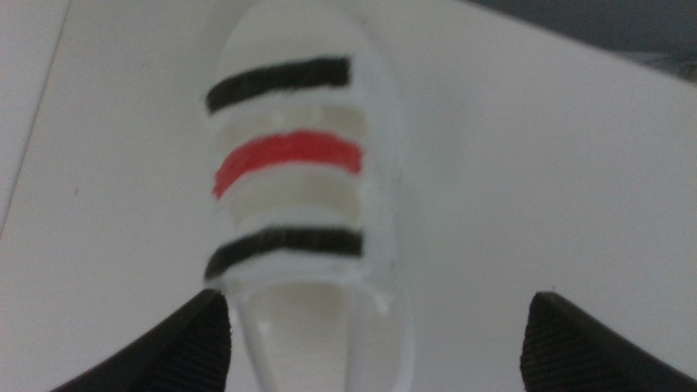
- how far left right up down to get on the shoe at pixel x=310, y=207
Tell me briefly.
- Move 0.016 m left and 0.024 m up.
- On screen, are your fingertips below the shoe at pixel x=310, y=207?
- Yes.
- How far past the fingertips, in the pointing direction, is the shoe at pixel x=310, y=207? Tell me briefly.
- 0.021 m along the approach axis.
